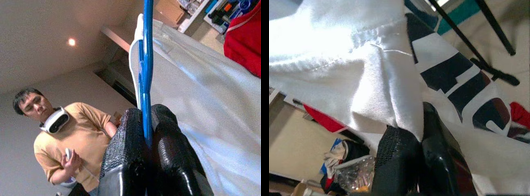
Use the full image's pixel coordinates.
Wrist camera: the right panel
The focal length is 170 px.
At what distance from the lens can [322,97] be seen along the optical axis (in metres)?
0.08

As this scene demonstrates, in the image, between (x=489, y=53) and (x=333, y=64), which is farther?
(x=489, y=53)

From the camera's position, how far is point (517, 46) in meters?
0.87

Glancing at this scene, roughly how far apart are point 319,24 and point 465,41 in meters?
0.86

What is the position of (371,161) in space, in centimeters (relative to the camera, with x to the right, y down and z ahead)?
(-17.4, 39.4, 102.9)

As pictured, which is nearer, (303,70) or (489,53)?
(303,70)

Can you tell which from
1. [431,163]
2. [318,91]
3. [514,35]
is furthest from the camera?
[514,35]

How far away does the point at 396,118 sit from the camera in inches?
2.43

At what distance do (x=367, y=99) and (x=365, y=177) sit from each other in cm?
110.6

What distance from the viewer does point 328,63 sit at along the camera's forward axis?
0.226ft

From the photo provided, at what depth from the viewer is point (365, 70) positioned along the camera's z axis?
6.3cm

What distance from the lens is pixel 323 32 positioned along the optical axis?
0.234ft

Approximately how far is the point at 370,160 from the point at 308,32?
41.40 inches

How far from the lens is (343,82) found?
7.4cm

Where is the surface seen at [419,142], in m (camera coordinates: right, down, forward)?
(0.008, 0.016, 0.062)

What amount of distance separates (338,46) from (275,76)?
4.5 centimetres

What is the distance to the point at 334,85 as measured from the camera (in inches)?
3.05
